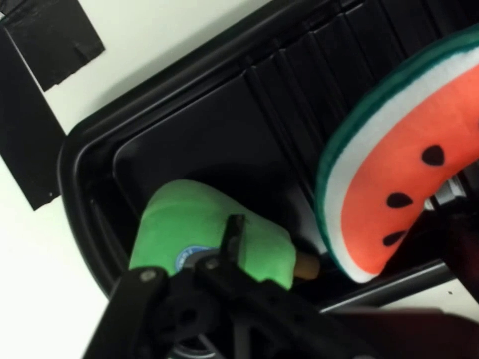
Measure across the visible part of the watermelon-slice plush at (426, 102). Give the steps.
Real span: about 4.7 cm
Edge pixels: (398, 68), (475, 160)
Span in pixels = sqrt((475 - 398)^2 + (160 - 68)^2) = 120 px
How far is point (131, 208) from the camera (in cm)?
22.8
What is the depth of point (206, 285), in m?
0.108
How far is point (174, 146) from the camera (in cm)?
21.6
